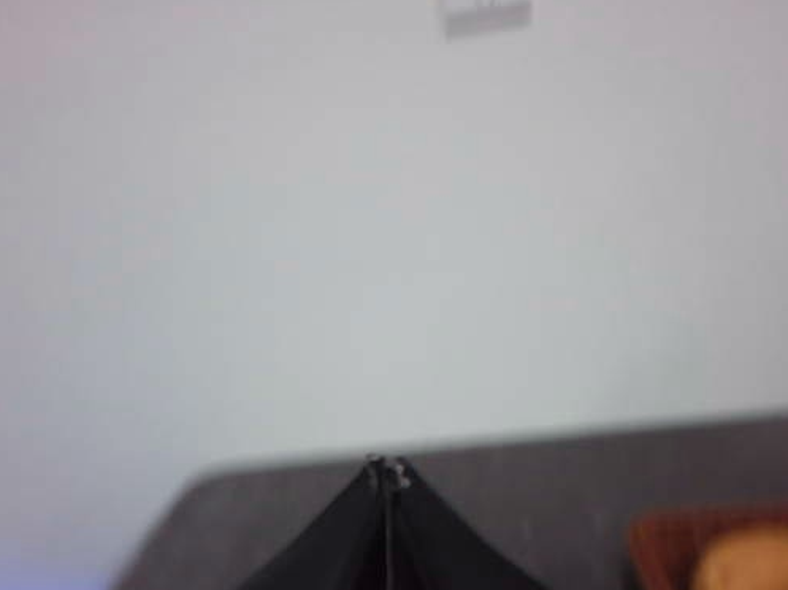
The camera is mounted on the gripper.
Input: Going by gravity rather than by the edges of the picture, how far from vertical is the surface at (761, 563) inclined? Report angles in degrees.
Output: 65°
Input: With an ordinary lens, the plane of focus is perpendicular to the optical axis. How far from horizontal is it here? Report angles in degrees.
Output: 77°
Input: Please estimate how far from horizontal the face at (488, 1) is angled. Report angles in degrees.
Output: 89°
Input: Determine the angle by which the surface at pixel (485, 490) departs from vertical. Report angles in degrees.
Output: 90°
